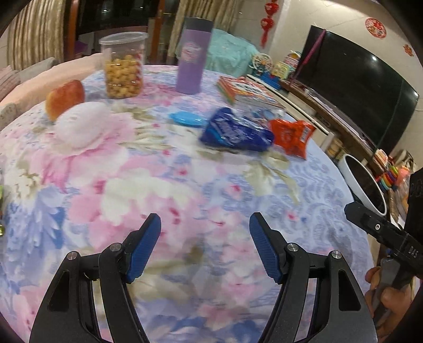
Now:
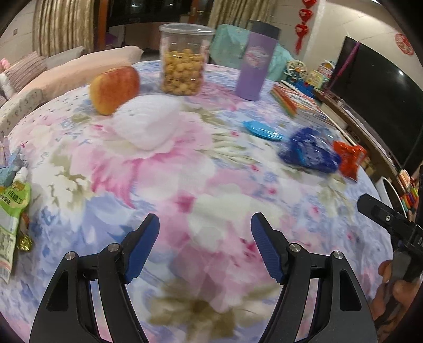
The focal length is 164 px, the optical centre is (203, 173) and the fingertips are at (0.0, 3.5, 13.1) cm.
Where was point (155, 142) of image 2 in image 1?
[85, 141]
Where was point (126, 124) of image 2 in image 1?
[62, 130]
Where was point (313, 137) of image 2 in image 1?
[228, 115]
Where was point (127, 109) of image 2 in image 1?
[63, 117]
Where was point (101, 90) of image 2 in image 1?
[51, 104]
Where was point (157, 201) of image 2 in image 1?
[81, 186]
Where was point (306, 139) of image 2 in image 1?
[218, 118]
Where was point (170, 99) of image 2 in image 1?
[97, 104]
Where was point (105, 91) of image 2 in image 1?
[55, 104]
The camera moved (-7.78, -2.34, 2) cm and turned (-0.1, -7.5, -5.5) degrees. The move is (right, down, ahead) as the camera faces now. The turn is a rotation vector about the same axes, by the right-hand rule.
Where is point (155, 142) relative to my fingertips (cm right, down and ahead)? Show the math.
Same point in image 1: (85, 141)
Lens distortion: too large to triangulate
Depth by eye ~ 17.9 cm
Right of the camera ~ -5.5 cm
Down from the camera ~ -3.6 cm
Offset = (right, down, depth) - fingertips = (-5.5, -3.6, 17.9) - (0.0, 3.5, 13.1) = (-5.5, -7.1, 4.8) cm
Between the fingers? no
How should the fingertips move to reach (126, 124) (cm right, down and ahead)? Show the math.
Same point in image 1: (62, 130)
Lens distortion: too large to triangulate
Depth by eye ~ 15.1 cm
Right of the camera ~ -8.0 cm
Down from the camera ~ -5.1 cm
Offset = (right, down, depth) - fingertips = (-8.0, -5.1, 15.1) - (0.0, 3.5, 13.1) = (-8.0, -8.6, 2.0) cm
Between the fingers? no
